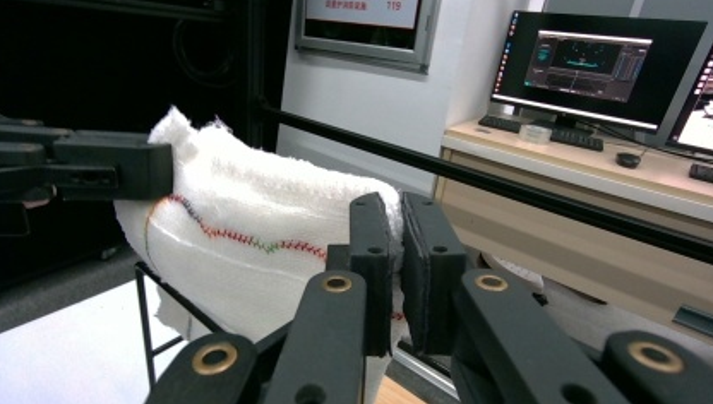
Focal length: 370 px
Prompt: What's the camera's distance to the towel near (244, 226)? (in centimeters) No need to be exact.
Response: 15 cm

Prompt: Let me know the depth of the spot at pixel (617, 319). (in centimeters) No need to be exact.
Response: 162 cm

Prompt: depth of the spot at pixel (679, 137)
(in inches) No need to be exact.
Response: 48 in

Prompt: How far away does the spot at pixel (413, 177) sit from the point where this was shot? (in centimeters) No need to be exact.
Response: 146 cm

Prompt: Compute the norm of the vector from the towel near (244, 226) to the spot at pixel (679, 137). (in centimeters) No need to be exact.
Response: 158 cm

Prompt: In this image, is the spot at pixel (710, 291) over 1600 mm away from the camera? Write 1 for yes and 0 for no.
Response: 0

